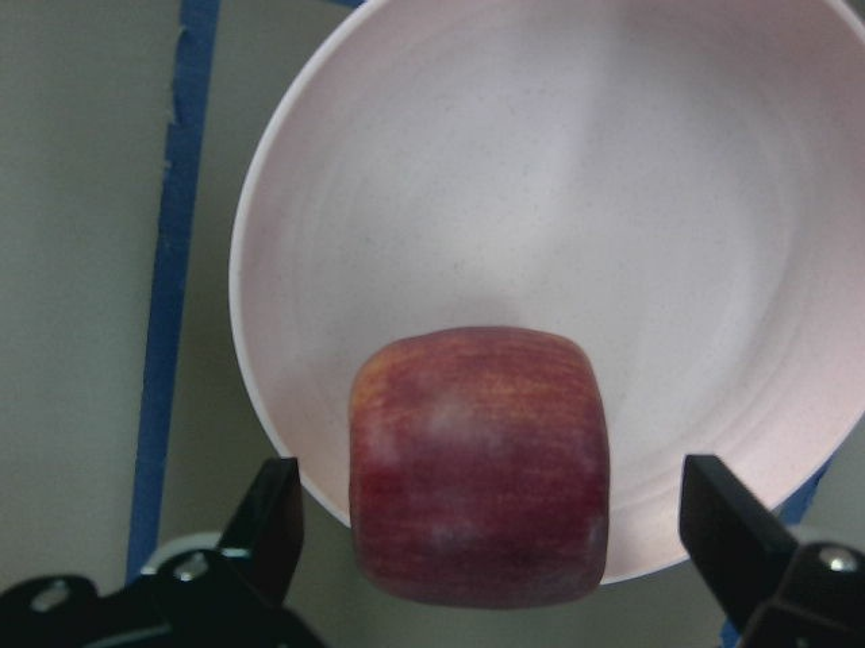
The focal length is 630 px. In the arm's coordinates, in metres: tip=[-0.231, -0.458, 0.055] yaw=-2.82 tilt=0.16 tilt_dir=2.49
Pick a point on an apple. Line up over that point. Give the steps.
Apple: at (479, 482)
Spot straight below the gripper: (489, 474)
Error right in the image ~ -0.005 m
Error up in the image ~ 0.010 m
Image right, in the arm's axes = (cos(yaw), sin(yaw)) = (cos(-2.82), sin(-2.82)) = (-0.949, -0.316)
Image up, in the arm's axes = (-sin(yaw), cos(yaw)) = (0.316, -0.949)
Move = error right * image right + error up * image up = -0.005 * (-0.949, -0.316) + 0.010 * (0.316, -0.949) = (0.008, -0.008) m
Target = tip + move = (-0.231, -0.458) + (0.008, -0.008) = (-0.223, -0.466) m
Length of the move = sqrt(0.008**2 + (-0.008)**2) = 0.011 m
Lined up before moving (within 0.02 m)? 0.011 < 0.02, so yes
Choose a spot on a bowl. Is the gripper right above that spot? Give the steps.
Bowl: at (619, 176)
Spot straight below the gripper: (489, 474)
Error right in the image ~ 0.046 m
Error up in the image ~ 0.067 m
Image right, in the arm's axes = (cos(yaw), sin(yaw)) = (cos(-2.82), sin(-2.82)) = (-0.949, -0.316)
Image up, in the arm's axes = (-sin(yaw), cos(yaw)) = (0.316, -0.949)
Move = error right * image right + error up * image up = 0.046 * (-0.949, -0.316) + 0.067 * (0.316, -0.949) = (-0.022, -0.078) m
Target = tip + move = (-0.231, -0.458) + (-0.022, -0.078) = (-0.253, -0.536) m
Length of the move = sqrt((-0.022)**2 + (-0.078)**2) = 0.081 m
Lined up (within 0.02 m)? 0.081 >= 0.02, so no
